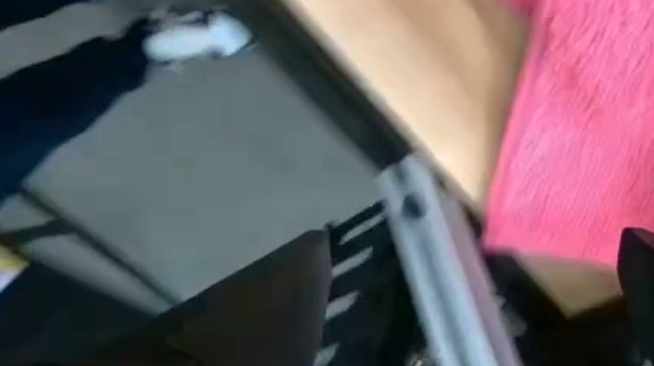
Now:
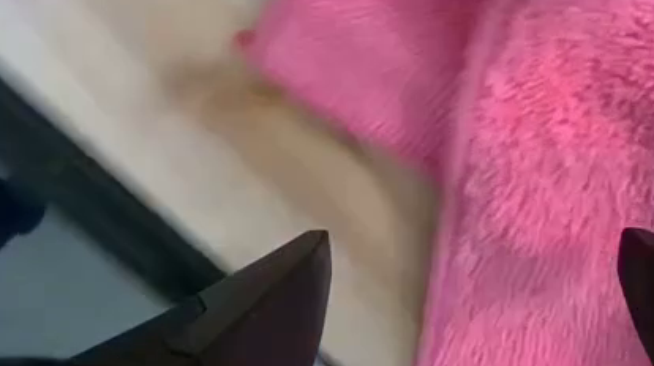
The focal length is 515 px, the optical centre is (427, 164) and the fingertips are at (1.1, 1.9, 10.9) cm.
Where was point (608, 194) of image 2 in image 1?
out of view
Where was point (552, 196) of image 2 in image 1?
[617, 35]
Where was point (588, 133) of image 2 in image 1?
out of view
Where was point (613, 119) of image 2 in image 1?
out of view
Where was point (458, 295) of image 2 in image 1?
[535, 112]
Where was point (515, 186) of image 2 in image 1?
[589, 25]
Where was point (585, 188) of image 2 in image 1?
[644, 30]
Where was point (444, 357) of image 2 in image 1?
[519, 161]
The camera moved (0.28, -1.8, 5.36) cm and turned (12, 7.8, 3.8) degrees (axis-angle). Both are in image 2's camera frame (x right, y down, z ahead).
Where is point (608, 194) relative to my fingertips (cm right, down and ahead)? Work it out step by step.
Same point in image 1: out of view, so can't triangulate
Estimated depth ≈ 12.5 cm
Right of the camera = (x − centre x) × depth ÷ focal length = (608 − 427) × 12.5 ÷ 515 = 4.4 cm
Down from the camera = (y − centre y) × depth ÷ focal length = (194 − 164) × 12.5 ÷ 515 = 0.7 cm
From the fingertips = (right, down, depth) − fingertips = (4.4, 0.7, 12.5) − (1.1, 1.9, 10.9) = (3.3, -1.2, 1.6) cm
Between the fingers? no
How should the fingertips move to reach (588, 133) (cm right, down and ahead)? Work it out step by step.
Same point in image 1: out of view, so can't triangulate
Estimated depth ≈ 12.0 cm
Right of the camera = (x − centre x) × depth ÷ focal length = (588 − 427) × 12.0 ÷ 515 = 3.8 cm
Down from the camera = (y − centre y) × depth ÷ focal length = (133 − 164) × 12.0 ÷ 515 = -0.7 cm
From the fingertips = (right, down, depth) − fingertips = (3.8, -0.7, 12.0) − (1.1, 1.9, 10.9) = (2.7, -2.6, 1.1) cm
Between the fingers? no
